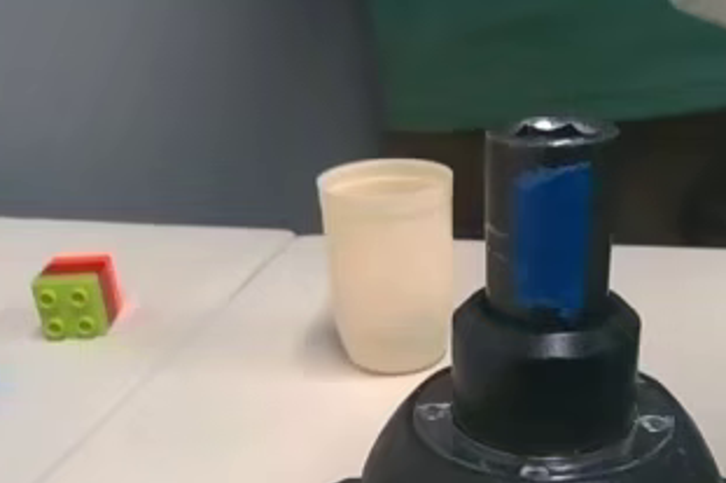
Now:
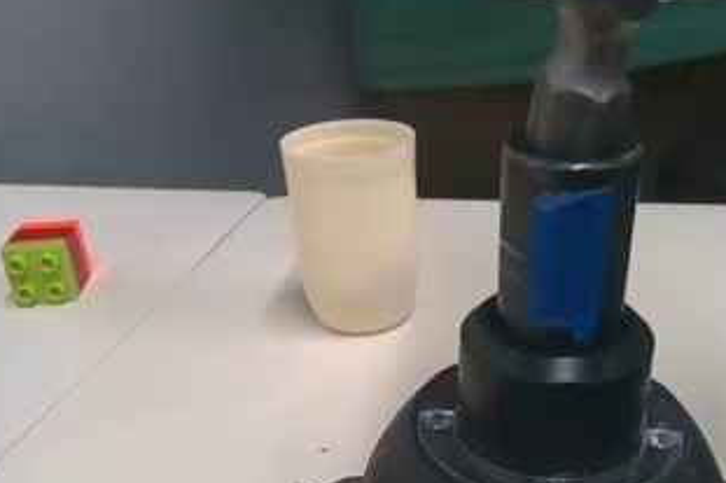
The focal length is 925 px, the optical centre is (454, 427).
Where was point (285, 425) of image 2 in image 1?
[317, 466]
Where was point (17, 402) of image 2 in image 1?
[44, 437]
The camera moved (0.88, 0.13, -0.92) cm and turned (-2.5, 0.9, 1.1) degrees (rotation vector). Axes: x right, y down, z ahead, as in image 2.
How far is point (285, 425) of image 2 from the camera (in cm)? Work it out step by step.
In image 1: (317, 466)
Lens distortion: small
Corrected for the turn = (317, 466) rotated by (2.5, -0.9, -1.1) degrees = (303, 428)
Shift in x = 303 − 285 = 18 px
Pixels from centre = 303 − 454 = -151 px
Depth = (focal length × move right − pixels from centre × move ahead) ÷ shift = (925 × 0.88 − (-151) × (-0.92)) ÷ 18 = (814 − 138.92) ÷ 18 = 675.08 ÷ 18 = 37.5 cm
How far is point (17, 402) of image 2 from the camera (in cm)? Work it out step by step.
In image 1: (44, 437)
Lens distortion: small
Corrected for the turn = (44, 437) rotated by (2.5, -0.9, -1.1) degrees = (26, 405)
Shift in x = 26 − 17 = 9 px, too small to triangulate
Depth ≈ 40.8 cm
